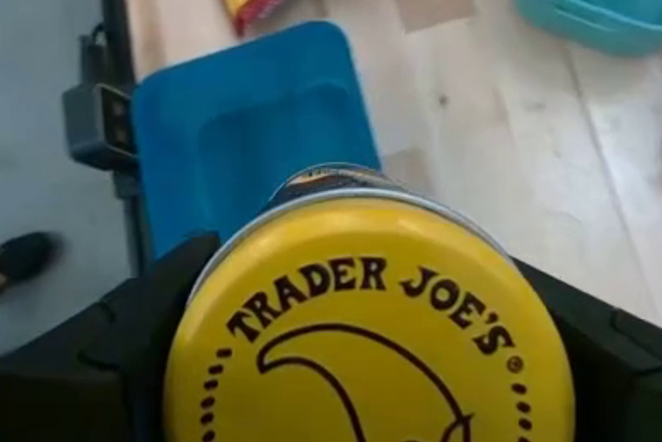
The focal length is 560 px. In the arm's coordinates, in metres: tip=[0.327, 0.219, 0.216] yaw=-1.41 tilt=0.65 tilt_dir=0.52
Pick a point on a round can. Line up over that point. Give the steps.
Round can: pixel (371, 347)
Where the gripper would land: (341, 258)
Error right in the picture: about 0.011 m
Error up in the picture: about -0.014 m
Picture right, in the arm's axes = (cos(yaw), sin(yaw)) = (cos(-1.41), sin(-1.41)) = (0.160, -0.987)
Picture up, in the arm's axes = (-sin(yaw), cos(yaw)) = (0.987, 0.160)
Move = error right * picture right + error up * picture up = 0.011 * (0.160, -0.987) + (-0.014) * (0.987, 0.160) = (-0.012, -0.013) m
New position = tip + move = (0.327, 0.219) + (-0.012, -0.013) = (0.315, 0.206) m
Length of the move = sqrt((-0.012)^2 + (-0.013)^2) = 0.018 m
Already lined up (within 0.02 m)? 0.018 < 0.02, so yes
